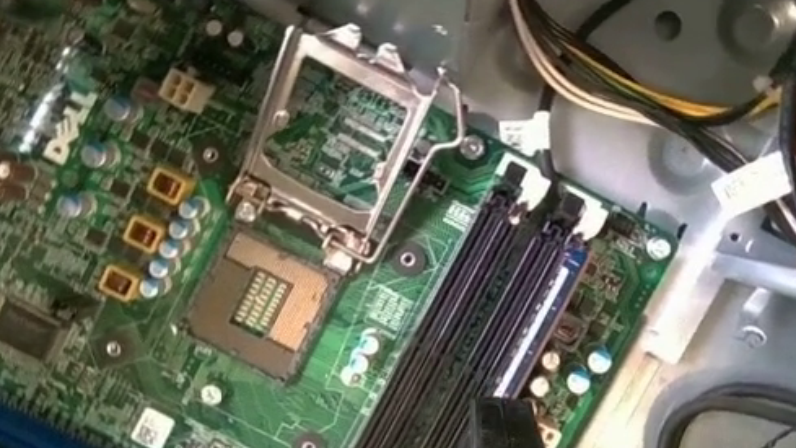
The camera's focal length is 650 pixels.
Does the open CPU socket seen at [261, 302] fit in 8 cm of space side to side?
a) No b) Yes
b

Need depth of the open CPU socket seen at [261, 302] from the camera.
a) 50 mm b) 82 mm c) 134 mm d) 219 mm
d

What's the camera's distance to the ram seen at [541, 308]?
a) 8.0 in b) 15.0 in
a

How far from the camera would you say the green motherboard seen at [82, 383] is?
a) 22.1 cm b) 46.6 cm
a

